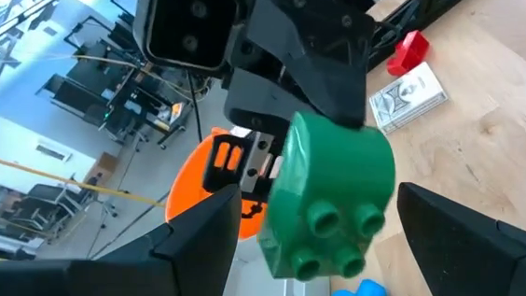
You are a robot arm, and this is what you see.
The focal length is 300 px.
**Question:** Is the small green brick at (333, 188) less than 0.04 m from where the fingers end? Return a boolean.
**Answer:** true

